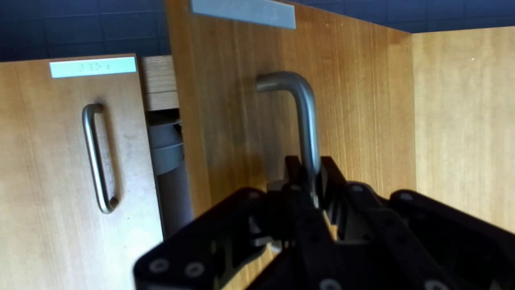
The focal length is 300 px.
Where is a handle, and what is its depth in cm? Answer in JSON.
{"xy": [93, 109], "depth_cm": 27.0}
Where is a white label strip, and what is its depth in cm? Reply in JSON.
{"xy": [99, 67], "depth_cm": 28.7}
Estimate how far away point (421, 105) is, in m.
0.35
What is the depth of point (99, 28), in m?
0.56
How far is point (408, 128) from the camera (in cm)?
33.6
